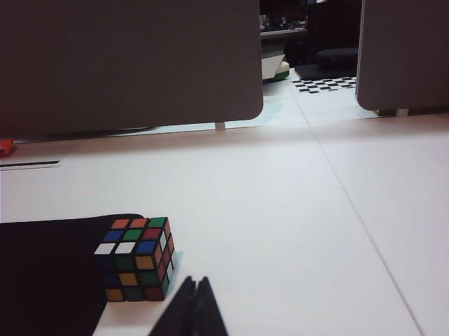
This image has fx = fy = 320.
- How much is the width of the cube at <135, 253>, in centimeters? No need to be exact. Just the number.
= 8
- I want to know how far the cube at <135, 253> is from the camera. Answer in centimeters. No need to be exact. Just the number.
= 28
